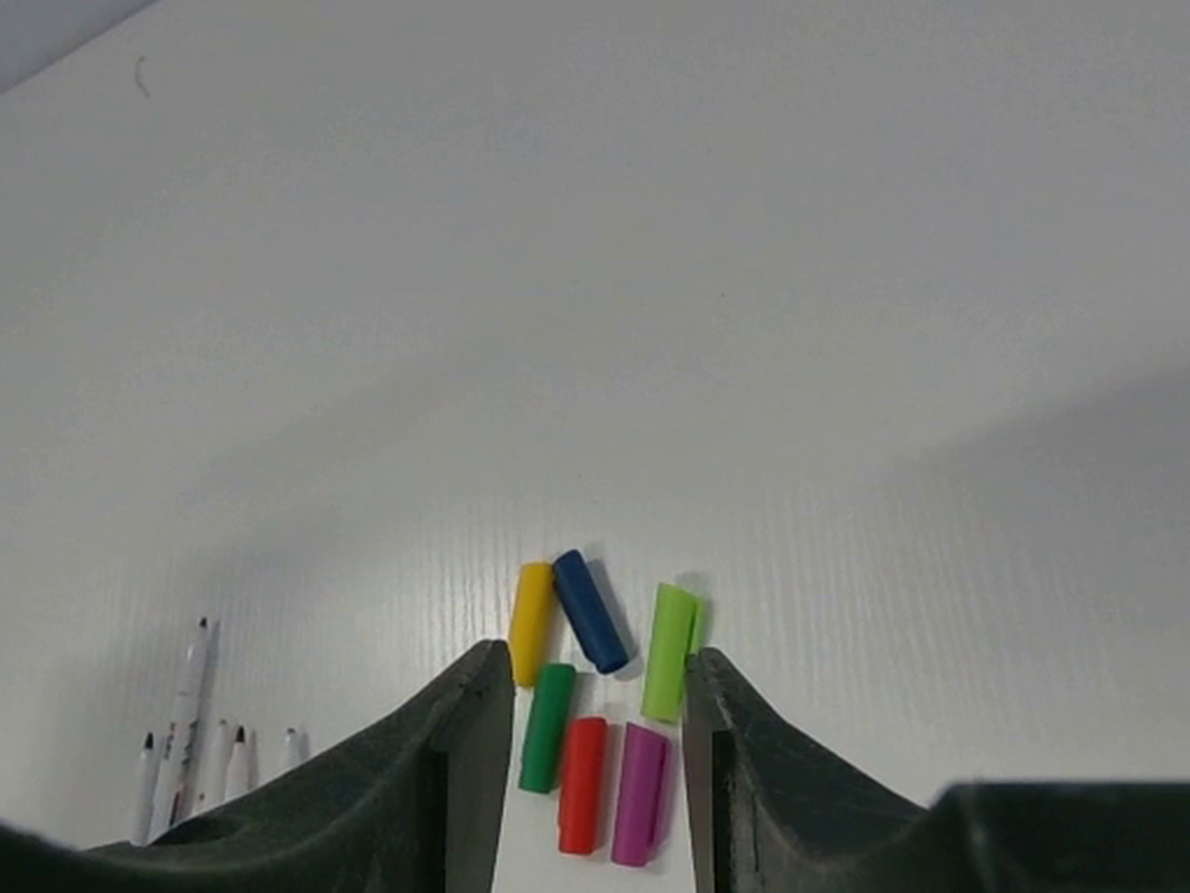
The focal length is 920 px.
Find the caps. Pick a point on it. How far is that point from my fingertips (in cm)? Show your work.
Where the fingertips would meet: at (613, 653), depth ≈ 14.9 cm
Caps: at (583, 782), depth ≈ 28.1 cm
Forward = object depth − fingertip depth = 28.1 − 14.9 = 13.2 cm
Right of the fingertips ≈ -1.2 cm
Down from the fingertips ≈ 5.5 cm
Total distance = √(forward² + right² + down²) = √(13.2² + (-1.2)² + 5.5²) = 14.4 cm
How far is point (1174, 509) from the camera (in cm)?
23.7
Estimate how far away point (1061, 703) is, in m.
0.237
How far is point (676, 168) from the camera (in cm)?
33.8
